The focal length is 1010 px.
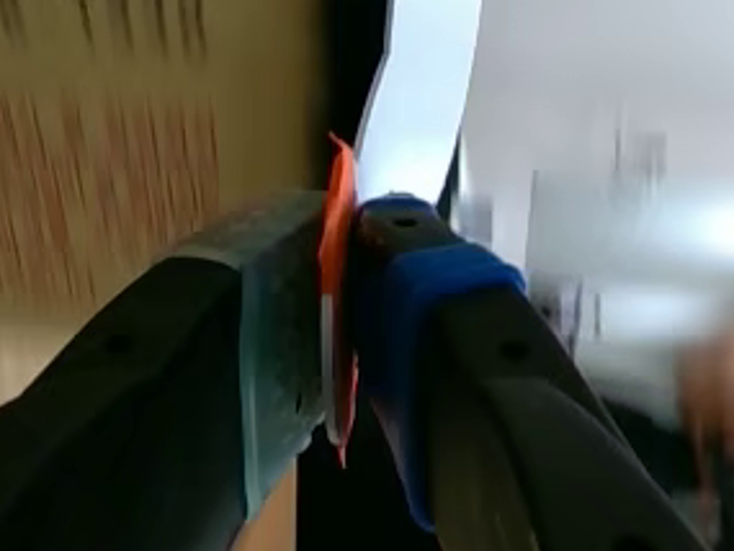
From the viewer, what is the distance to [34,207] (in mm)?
156

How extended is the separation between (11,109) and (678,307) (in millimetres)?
2594

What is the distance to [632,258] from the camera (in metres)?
2.595

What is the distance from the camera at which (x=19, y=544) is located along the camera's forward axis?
0.069 meters

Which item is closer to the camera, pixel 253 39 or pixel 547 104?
pixel 253 39

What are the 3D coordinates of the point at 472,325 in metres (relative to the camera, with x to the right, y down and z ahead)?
(0.010, 0.005, 0.096)

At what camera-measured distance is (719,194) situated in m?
2.495

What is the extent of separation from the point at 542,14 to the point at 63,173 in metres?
2.149

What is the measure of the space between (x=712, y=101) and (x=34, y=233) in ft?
8.315

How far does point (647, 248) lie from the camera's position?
8.479ft

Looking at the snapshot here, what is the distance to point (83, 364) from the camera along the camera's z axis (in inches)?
3.39

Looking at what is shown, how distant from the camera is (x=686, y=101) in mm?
2508

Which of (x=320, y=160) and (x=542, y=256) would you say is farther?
(x=542, y=256)

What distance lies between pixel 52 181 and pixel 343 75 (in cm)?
4.8

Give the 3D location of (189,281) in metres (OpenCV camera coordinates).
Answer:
(-0.017, 0.000, 0.098)

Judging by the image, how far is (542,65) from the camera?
2.455 meters

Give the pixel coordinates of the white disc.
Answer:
(426, 32)

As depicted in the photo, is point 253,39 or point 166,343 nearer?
point 166,343
